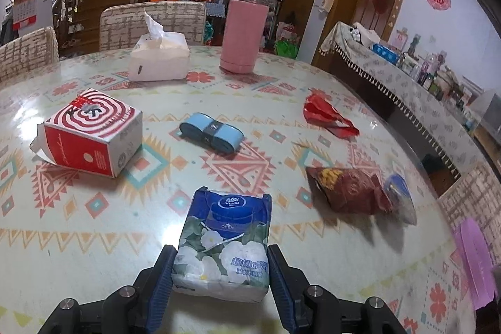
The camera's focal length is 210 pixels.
- Which vertical direction in the image is the floral tissue pack from the pink bottle? Answer up or down.
= down
- compared to the floral tissue pack, is the pink bottle farther from or closer to the camera?
= farther
- For grasp planning: is the width of the floral tissue pack less than 8 centimetres? (yes/no)
= yes
